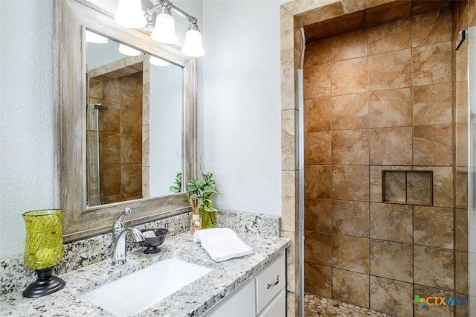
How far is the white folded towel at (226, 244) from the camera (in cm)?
118.4
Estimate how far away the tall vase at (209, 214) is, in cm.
149.0
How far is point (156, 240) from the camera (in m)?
1.174
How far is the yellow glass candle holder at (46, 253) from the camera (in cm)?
81.3
